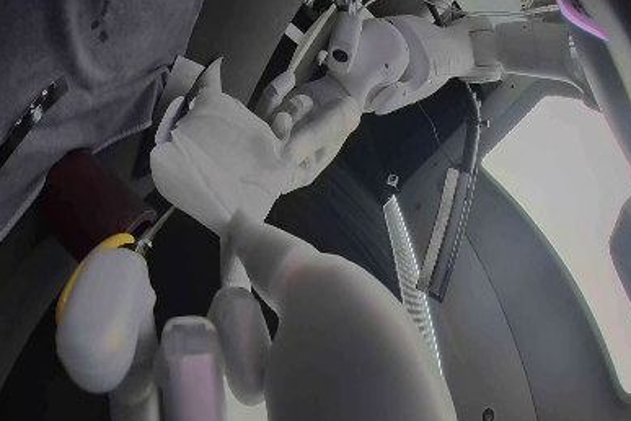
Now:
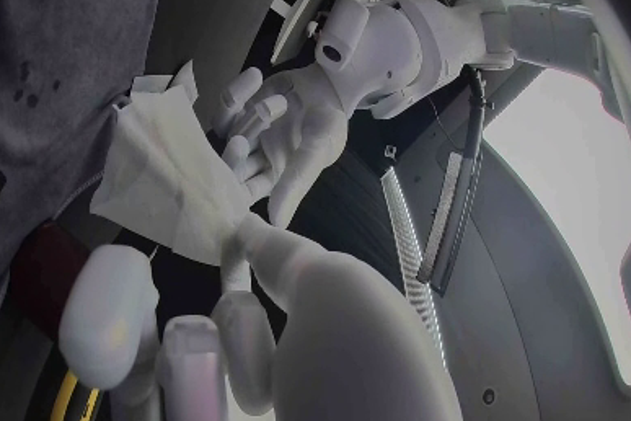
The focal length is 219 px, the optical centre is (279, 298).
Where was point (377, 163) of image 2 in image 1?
[380, 193]
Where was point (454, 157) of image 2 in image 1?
[451, 173]
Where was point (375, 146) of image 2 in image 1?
[379, 177]
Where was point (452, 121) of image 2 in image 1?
[453, 152]
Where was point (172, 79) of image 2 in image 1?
[204, 69]
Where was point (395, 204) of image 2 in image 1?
[396, 230]
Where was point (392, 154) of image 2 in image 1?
[394, 182]
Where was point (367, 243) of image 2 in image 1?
[368, 265]
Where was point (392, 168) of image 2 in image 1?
[393, 197]
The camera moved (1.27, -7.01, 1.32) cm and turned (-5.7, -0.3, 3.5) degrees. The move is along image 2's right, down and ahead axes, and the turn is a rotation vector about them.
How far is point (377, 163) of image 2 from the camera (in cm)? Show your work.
Match in image 1: (380, 193)
Lens distortion: too large to triangulate
Estimated depth ≈ 205.2 cm
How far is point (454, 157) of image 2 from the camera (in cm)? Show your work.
Match in image 1: (451, 173)
Lens distortion: too large to triangulate
Estimated depth ≈ 49.6 cm
